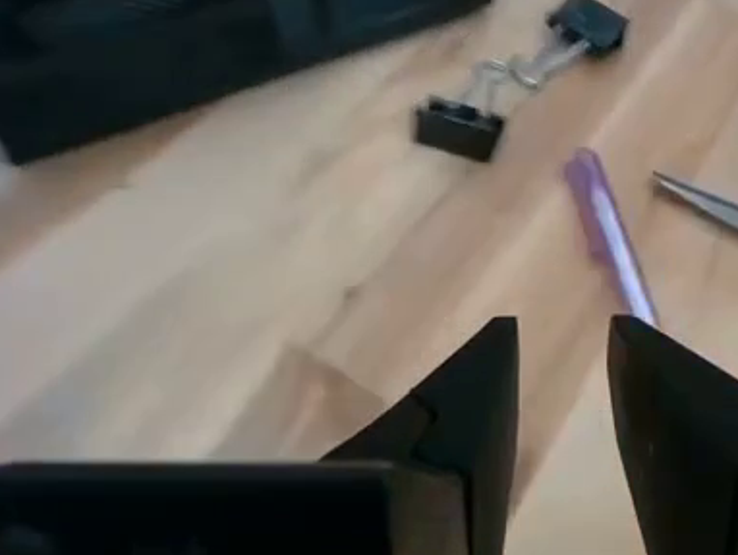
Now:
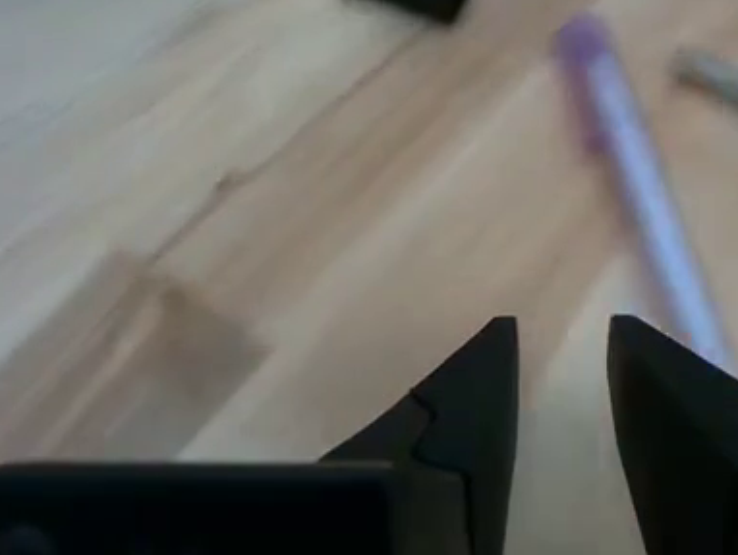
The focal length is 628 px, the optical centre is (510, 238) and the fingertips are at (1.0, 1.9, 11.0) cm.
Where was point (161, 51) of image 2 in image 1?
[292, 193]
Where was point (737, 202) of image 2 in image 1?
[698, 293]
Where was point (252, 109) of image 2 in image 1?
[359, 235]
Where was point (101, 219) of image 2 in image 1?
[274, 321]
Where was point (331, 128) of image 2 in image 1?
[415, 247]
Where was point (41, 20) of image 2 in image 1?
[210, 173]
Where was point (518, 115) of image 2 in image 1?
[542, 229]
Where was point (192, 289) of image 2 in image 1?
[340, 370]
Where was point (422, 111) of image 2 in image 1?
[474, 232]
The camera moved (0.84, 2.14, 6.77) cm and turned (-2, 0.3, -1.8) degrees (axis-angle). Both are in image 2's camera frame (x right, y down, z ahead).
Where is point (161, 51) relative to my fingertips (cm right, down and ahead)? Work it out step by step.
Same point in image 1: (292, 193)
Lens distortion: small
Without the rotation = (292, 193) rotated by (2, -0.3, 1.8) degrees = (289, 164)
Disparity in x = 289 - 161 = 128 px
Pixels from centre = 289 - 510 = -221 px
Depth = (focal length × move right - pixels from centre × move ahead) / disparity = (628 × 0.84 - (-221) × 6.77) / 128 = (527.52 - (-1496.17)) / 128 = 2023.69 / 128 = 15.8 cm
Right of the camera = (x - centre x) × depth / focal length = (161 - 510) × 15.8 / 628 = -8.8 cm
Down from the camera = (y - centre y) × depth / focal length = (51 - 238) × 15.8 / 628 = -4.7 cm
From the fingertips = (right, down, depth) - fingertips = (-8.8, -4.7, 15.8) - (1.0, 1.9, 11.0) = (-9.8, -6.6, 4.8) cm
Between the fingers? no
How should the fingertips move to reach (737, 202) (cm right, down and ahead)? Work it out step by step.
Same point in image 1: (698, 293)
Lens distortion: small
Without the rotation = (698, 293) rotated by (2, -0.3, 1.8) degrees = (692, 277)
Disparity in y = 277 - 202 = 75 px
Pixels from centre = 277 - 238 = 39 px
Depth = (focal length × move down - pixels from centre × move ahead) / disparity = (628 × 2.14 - 39 × 6.77) / 75 = (1343.92 - 264.03) / 75 = 1079.89 / 75 = 14.4 cm
Right of the camera = (x - centre x) × depth / focal length = (737 - 510) × 14.4 / 628 = 5.2 cm
Down from the camera = (y - centre y) × depth / focal length = (202 - 238) × 14.4 / 628 = -0.8 cm
From the fingertips = (right, down, depth) - fingertips = (5.2, -0.8, 14.4) - (1.0, 1.9, 11.0) = (4.2, -2.7, 3.4) cm
Between the fingers? no
